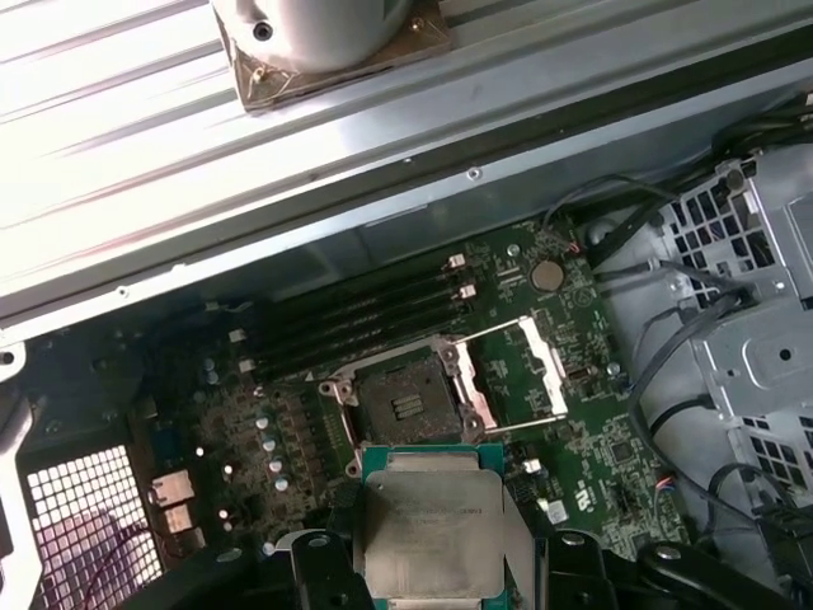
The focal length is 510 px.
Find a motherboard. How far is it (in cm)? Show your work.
Position in the image: (473, 342)
Edges: (196, 495), (627, 376)
Size in the image = √((627 − 196)² + (495 − 376)²) = 447 px
Actual size ≈ 28.3 cm
Distance from the camera = focal length × actual size / size in the image = 510 × 28.3 / 447 = 32.3 cm
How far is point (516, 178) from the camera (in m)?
0.236
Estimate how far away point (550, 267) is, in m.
0.327
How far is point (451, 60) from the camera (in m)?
0.368
